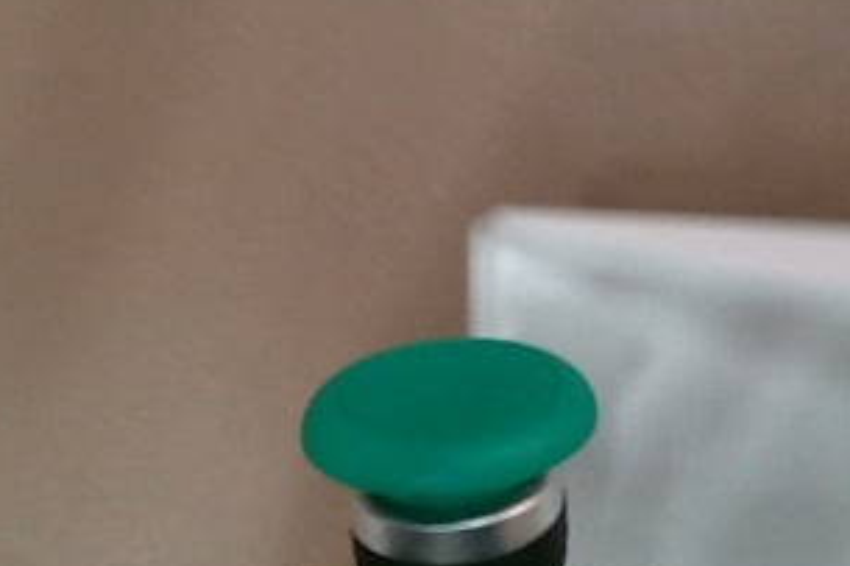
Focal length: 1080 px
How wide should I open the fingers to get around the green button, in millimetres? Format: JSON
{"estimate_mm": 37}

